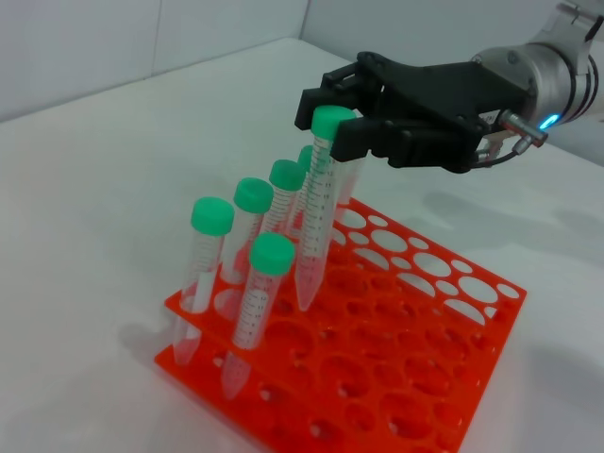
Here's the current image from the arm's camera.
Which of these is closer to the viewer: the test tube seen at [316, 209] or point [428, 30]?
the test tube seen at [316, 209]

